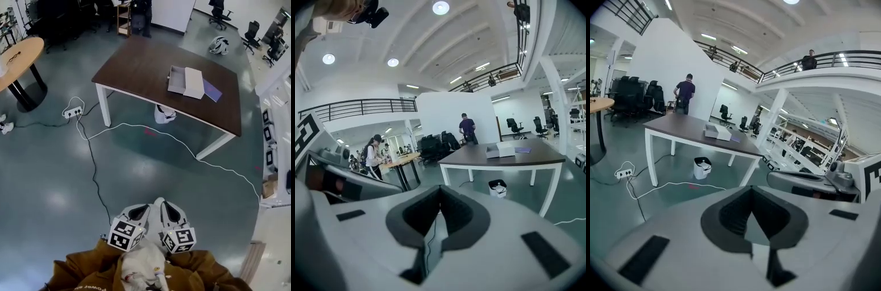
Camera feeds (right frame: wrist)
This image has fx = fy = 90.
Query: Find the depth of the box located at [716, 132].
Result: approximately 3.0 feet
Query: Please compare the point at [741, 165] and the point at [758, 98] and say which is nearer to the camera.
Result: the point at [741, 165]
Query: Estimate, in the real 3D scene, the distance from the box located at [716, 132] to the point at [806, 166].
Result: approximately 6.1 feet
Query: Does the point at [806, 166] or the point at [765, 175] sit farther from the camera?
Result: the point at [765, 175]
